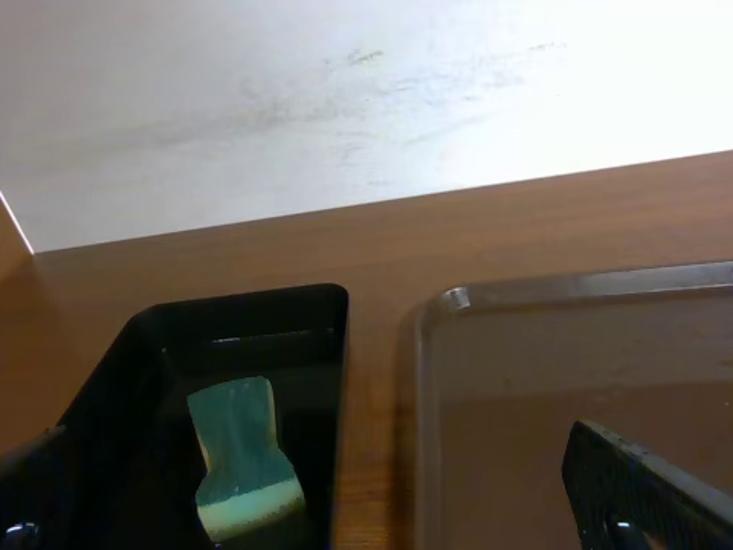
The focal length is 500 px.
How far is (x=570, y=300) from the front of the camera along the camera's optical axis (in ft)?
1.295

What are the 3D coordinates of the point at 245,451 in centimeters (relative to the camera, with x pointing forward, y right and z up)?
(27.5, -6.9, -10.0)

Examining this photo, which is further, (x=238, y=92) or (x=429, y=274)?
(x=238, y=92)

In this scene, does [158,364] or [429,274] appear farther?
[429,274]

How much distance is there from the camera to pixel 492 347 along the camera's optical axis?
36.3 centimetres

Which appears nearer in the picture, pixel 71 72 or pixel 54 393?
pixel 54 393

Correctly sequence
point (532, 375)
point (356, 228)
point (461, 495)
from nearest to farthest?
1. point (461, 495)
2. point (532, 375)
3. point (356, 228)

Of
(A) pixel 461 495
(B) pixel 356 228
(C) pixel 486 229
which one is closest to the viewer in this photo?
(A) pixel 461 495

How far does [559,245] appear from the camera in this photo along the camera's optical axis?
46.9 centimetres

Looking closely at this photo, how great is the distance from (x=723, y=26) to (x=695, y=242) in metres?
0.245

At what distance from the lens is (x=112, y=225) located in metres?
0.658

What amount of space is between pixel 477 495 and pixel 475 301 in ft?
0.561

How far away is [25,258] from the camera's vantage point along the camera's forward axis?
0.672 meters

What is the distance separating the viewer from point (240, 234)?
2.015 ft

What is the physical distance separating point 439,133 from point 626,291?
28.4 centimetres

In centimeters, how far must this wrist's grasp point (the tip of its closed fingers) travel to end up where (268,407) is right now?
22.4

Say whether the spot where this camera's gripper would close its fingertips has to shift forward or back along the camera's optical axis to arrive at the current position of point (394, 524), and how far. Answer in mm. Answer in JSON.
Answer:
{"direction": "forward", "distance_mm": 164}

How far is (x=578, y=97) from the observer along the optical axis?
557 millimetres

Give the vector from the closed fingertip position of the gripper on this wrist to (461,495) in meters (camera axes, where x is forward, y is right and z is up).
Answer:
(0.173, 0.059, -0.083)

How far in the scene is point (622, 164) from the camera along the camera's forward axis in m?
0.595

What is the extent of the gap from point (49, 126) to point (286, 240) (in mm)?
337

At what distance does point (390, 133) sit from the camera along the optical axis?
1.913 feet

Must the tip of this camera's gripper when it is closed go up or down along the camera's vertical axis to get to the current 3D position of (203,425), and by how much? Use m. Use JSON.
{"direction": "down", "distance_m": 0.058}

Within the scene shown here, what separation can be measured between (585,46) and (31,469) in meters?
0.598

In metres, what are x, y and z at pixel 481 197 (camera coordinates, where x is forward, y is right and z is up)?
(0.586, 0.132, 0.089)

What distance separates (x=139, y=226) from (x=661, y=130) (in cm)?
65.0

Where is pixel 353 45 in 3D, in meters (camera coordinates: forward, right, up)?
(0.534, -0.015, 0.248)
